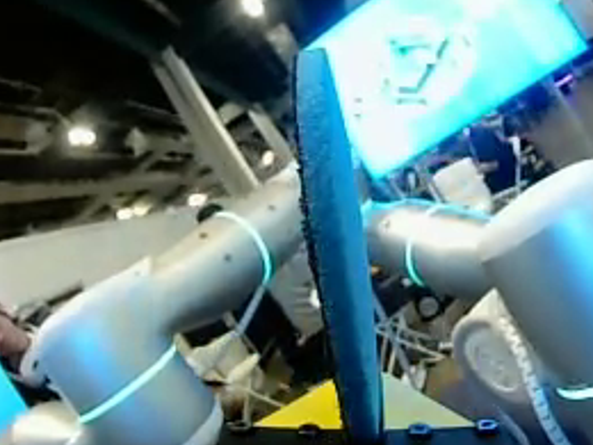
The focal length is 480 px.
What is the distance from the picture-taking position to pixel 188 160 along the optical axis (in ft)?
23.54

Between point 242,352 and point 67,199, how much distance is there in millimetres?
3590

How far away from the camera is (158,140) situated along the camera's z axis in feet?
22.82

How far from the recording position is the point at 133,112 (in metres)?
6.72

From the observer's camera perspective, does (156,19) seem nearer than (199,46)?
Yes

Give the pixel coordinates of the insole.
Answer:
[334,236]

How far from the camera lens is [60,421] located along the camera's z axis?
1.327 ft

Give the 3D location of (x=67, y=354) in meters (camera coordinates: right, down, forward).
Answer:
(-0.207, 0.117, 0.383)

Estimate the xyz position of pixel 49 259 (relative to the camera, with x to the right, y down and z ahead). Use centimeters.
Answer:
(-230.0, 35.1, 401.7)

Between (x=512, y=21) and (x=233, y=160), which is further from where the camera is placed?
(x=233, y=160)

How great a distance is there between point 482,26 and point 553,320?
167.4cm

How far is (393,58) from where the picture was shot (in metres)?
1.78

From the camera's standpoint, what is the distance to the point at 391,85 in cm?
182.6

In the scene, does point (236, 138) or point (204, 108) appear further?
point (236, 138)

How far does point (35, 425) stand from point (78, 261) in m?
4.33

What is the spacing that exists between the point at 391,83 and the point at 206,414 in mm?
1644

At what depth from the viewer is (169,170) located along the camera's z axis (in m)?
7.12

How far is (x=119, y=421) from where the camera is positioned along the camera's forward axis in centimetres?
37.8
